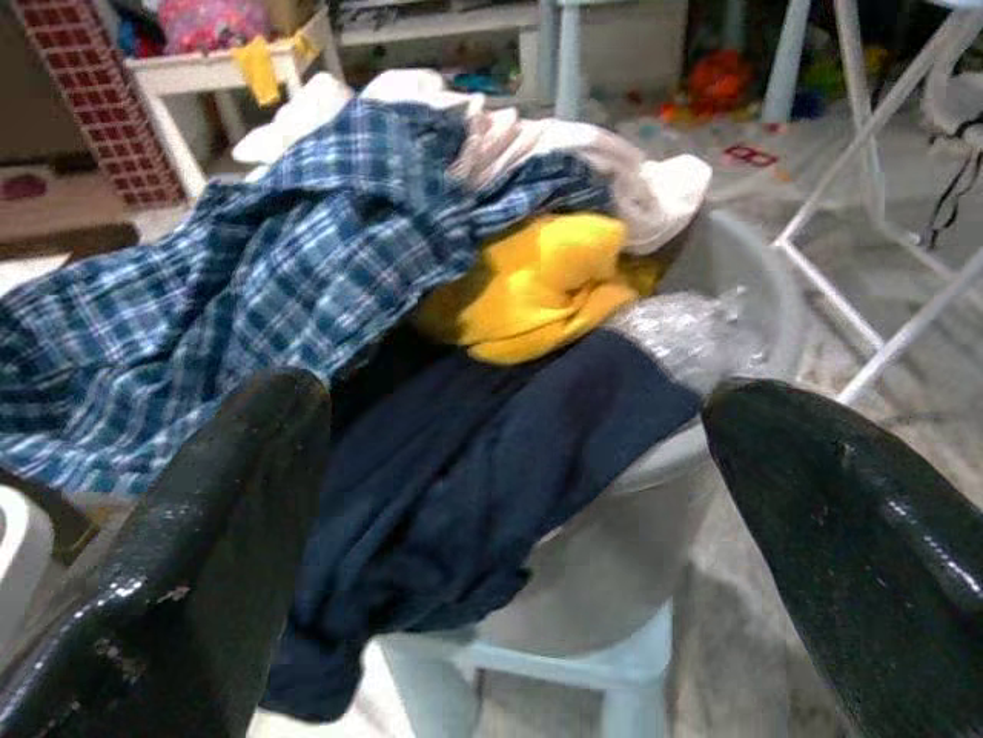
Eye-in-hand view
Prompt: How much does the yellow garment measure along its longest side? A rough figure will do. Write numbers in words.
Response: twelve centimetres

Prompt: open gripper how much for the yellow garment? A rough figure will do. Write numbers in words.
Response: seven centimetres

